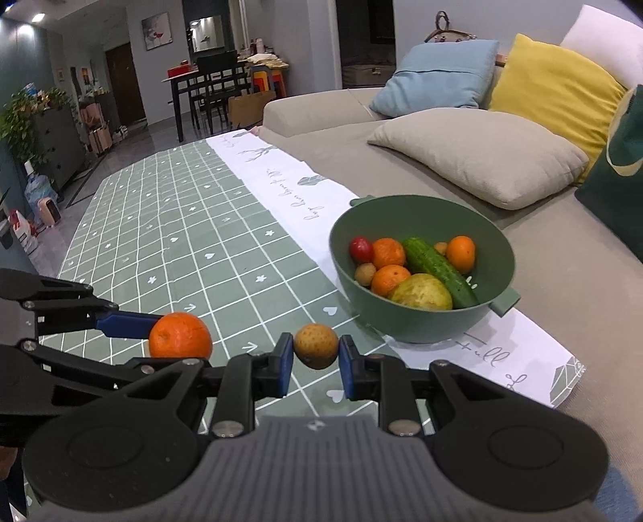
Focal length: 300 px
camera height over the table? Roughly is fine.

25 cm.

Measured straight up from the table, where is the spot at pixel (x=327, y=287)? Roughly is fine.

0 cm.

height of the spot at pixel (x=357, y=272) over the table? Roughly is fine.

2 cm.

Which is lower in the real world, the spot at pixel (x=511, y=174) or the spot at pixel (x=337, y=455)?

The spot at pixel (x=511, y=174).

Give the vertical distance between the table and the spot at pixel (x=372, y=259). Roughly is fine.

3 cm.

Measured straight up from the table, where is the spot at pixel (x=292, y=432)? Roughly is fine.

19 cm.

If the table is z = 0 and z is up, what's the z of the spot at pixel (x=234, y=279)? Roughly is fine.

0 cm.

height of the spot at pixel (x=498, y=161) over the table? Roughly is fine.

8 cm.

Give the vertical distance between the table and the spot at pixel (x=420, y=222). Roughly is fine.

5 cm.

